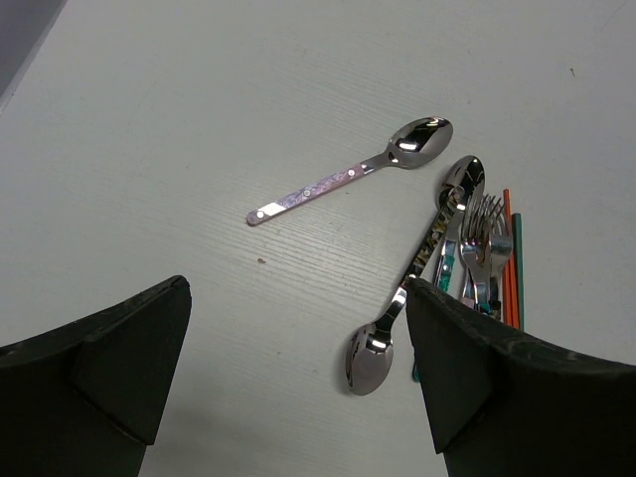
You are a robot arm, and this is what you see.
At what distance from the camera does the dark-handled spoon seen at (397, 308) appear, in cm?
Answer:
The depth is 34.4cm.
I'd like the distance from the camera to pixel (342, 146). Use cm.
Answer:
37.1cm or so.
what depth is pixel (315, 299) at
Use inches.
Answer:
Roughly 13.4in from the viewpoint.
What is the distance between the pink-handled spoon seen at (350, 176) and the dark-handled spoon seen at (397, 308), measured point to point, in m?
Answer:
About 0.127m.
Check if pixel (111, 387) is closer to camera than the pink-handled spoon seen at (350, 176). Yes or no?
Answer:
Yes.
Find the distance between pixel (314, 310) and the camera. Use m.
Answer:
Estimated at 0.339m.
